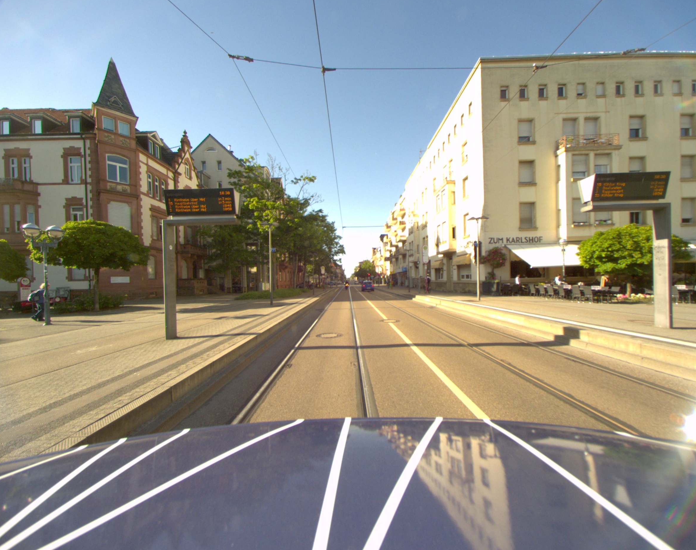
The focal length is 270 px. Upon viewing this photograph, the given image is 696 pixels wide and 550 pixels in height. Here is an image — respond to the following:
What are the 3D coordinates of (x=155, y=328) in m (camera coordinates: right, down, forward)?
(-6.72, 1.87, 9.37)

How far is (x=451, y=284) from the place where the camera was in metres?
29.3

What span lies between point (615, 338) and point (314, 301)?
1402cm

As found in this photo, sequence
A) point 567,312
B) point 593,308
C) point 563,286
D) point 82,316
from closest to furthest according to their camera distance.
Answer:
point 567,312
point 593,308
point 82,316
point 563,286

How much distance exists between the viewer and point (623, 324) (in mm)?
7529

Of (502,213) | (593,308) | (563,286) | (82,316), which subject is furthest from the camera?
(502,213)

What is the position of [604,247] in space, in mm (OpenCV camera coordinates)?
(13880, -1483, 14581)

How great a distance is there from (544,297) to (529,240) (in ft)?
17.0

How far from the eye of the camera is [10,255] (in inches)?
656

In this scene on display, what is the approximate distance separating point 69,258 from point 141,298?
1044 centimetres

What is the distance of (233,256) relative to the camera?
32.2m

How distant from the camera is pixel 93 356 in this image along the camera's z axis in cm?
569

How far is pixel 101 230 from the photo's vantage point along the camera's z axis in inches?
587

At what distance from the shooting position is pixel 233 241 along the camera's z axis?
104 feet

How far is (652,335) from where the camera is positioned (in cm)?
594

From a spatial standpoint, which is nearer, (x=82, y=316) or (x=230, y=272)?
(x=82, y=316)

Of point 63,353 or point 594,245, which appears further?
point 594,245

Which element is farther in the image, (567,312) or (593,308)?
(593,308)

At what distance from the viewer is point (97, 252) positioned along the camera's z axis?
1406 cm

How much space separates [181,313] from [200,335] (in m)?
8.50

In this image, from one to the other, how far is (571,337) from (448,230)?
73.2 ft

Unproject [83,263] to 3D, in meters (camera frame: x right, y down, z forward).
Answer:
(-14.14, -0.60, 14.45)

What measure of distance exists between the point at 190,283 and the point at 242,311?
19.5 m
